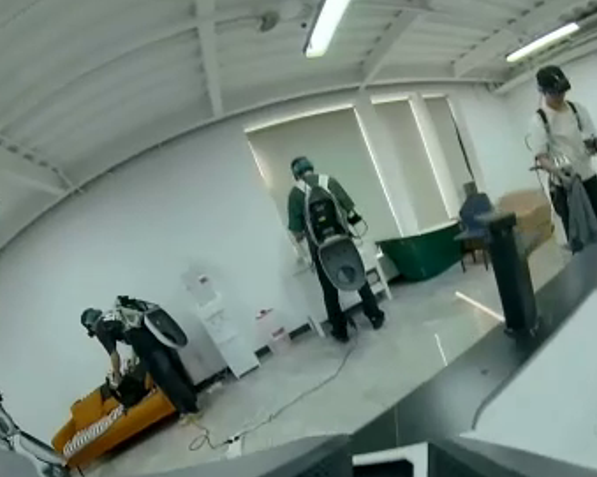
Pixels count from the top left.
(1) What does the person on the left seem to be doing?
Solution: Handling items on the orange sofa
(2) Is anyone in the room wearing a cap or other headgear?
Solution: Yes, they are.
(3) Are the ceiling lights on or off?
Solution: On
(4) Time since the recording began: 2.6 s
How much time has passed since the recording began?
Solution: 2.6 seconds have passed since the recording began.
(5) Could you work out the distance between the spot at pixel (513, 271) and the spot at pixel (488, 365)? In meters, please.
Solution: I get 0.13 m.
